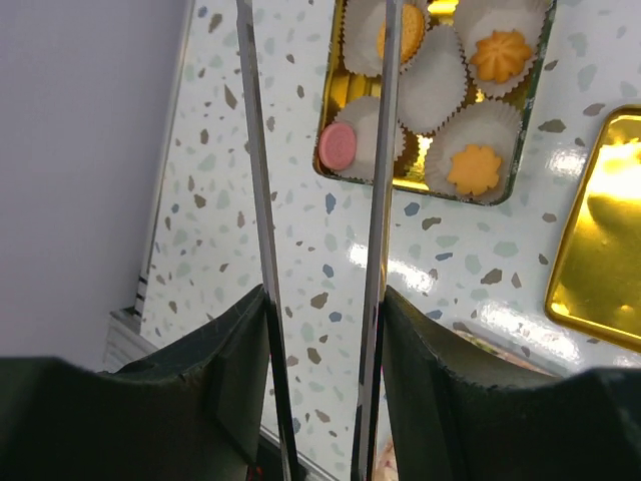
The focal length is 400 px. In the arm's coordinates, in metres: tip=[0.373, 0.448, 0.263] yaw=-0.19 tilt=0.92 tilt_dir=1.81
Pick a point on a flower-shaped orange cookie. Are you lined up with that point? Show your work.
Flower-shaped orange cookie: at (473, 174)
Where the gripper would land if lowered vertically: (456, 250)
Gap right in the picture ≈ 0.017 m
Gap up in the picture ≈ 0.066 m
Picture right, in the arm's axes = (cos(yaw), sin(yaw)) = (cos(-0.19), sin(-0.19)) = (0.982, -0.189)
Picture up, in the arm's axes = (-sin(yaw), cos(yaw)) = (0.189, 0.982)
Move = gap right × picture right + gap up × picture up = 0.017 × (0.982, -0.189) + 0.066 × (0.189, 0.982) = (0.029, 0.062) m
Target = tip + move = (0.373, 0.448) + (0.029, 0.062) = (0.402, 0.510) m
Distance to move = √(0.029² + 0.062²) = 0.068 m
Lined up (within 0.02 m)? 0.068 ≥ 0.02, so no
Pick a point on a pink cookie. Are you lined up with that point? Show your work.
Pink cookie: at (337, 145)
Where the gripper would land if lowered vertically: (456, 250)
Gap right in the picture ≈ -0.104 m
Gap up in the picture ≈ 0.098 m
Picture right, in the arm's axes = (cos(yaw), sin(yaw)) = (cos(-0.19), sin(-0.19)) = (0.982, -0.189)
Picture up, in the arm's axes = (-sin(yaw), cos(yaw)) = (0.189, 0.982)
Move = gap right × picture right + gap up × picture up = -0.104 × (0.982, -0.189) + 0.098 × (0.189, 0.982) = (-0.084, 0.116) m
Target = tip + move = (0.373, 0.448) + (-0.084, 0.116) = (0.289, 0.564) m
Distance to move = √((-0.084)² + 0.116²) = 0.143 m
Lined up (within 0.02 m)? 0.143 ≥ 0.02, so no
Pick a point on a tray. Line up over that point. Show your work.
Tray: at (593, 298)
Where the gripper would land if lowered vertically: (456, 250)
Gap right in the picture ≈ 0.108 m
Gap up in the picture ≈ -0.034 m
Picture right, in the arm's axes = (cos(yaw), sin(yaw)) = (cos(-0.19), sin(-0.19)) = (0.982, -0.189)
Picture up, in the arm's axes = (-sin(yaw), cos(yaw)) = (0.189, 0.982)
Move = gap right × picture right + gap up × picture up = 0.108 × (0.982, -0.189) + (-0.034) × (0.189, 0.982) = (0.100, -0.054) m
Target = tip + move = (0.373, 0.448) + (0.100, -0.054) = (0.473, 0.394) m
Distance to move = √(0.100² + (-0.054)²) = 0.114 m
Lined up already (within 0.02 m)? 0.114 ≥ 0.02, so no
